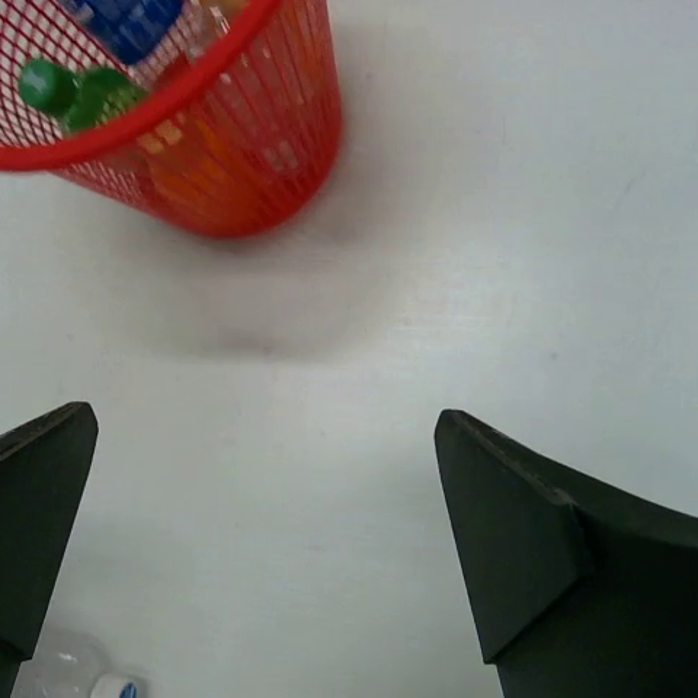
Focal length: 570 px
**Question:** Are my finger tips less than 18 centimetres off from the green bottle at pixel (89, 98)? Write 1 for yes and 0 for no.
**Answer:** 0

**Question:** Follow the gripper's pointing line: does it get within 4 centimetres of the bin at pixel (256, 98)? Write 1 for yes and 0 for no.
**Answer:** 1

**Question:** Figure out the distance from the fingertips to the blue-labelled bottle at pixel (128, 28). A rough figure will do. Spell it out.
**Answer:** Thirty-three centimetres

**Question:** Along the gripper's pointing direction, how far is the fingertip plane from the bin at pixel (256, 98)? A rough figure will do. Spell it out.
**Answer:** Twenty centimetres

